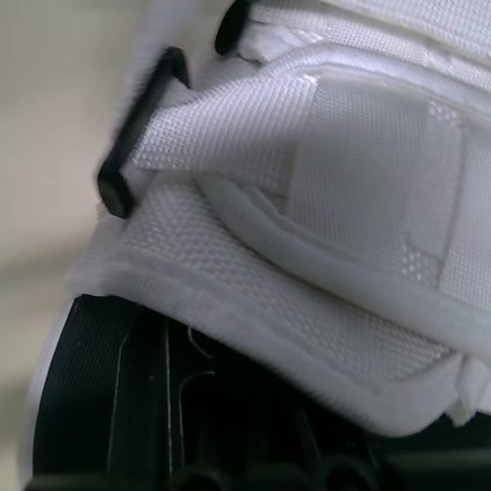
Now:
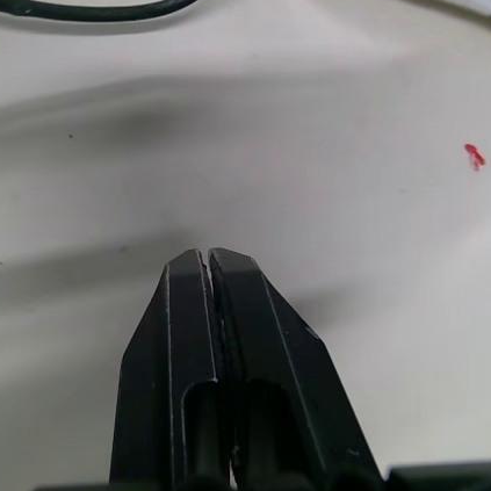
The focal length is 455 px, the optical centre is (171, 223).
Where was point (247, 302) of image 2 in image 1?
on the gripper
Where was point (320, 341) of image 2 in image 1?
on the gripper
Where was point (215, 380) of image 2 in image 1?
on the gripper
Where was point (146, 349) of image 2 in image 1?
on the gripper
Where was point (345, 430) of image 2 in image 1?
on the gripper
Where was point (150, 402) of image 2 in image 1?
on the gripper
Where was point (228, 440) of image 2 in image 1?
on the gripper
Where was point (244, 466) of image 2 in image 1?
on the gripper
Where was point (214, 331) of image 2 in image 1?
on the gripper
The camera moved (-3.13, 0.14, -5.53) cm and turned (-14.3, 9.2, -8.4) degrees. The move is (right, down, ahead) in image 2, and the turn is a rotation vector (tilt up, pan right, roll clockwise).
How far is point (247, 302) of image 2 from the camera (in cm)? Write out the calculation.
Match in image 1: it moves with the camera, so can't triangulate
Depth by eye ≈ 7.4 cm
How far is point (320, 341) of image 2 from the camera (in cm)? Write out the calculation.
Match in image 1: it moves with the camera, so can't triangulate
Depth by eye ≈ 6.9 cm
